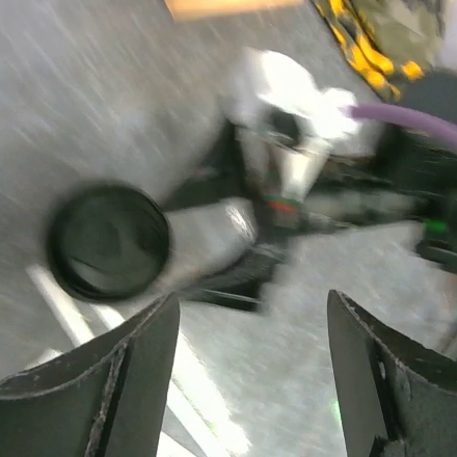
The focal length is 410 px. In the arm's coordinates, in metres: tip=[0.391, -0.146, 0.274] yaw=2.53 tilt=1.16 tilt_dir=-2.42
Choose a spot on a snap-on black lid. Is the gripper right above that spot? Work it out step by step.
Snap-on black lid: at (108, 234)
Going straight down, the gripper lands at: (122, 326)
Error right in the picture ≈ -0.031 m
Error up in the picture ≈ 0.059 m
Picture right, in the arm's axes = (cos(yaw), sin(yaw)) = (cos(2.53), sin(2.53)) = (-0.819, 0.574)
Picture up, in the arm's axes = (-sin(yaw), cos(yaw)) = (-0.574, -0.819)
Move = error right × picture right + error up × picture up = -0.031 × (-0.819, 0.574) + 0.059 × (-0.574, -0.819) = (-0.008, -0.066) m
Target = tip + move = (0.391, -0.146) + (-0.008, -0.066) = (0.383, -0.212) m
Length of the move = √((-0.008)² + (-0.066)²) = 0.066 m
Lined up (within 0.02 m)? 0.066 ≥ 0.02, so no
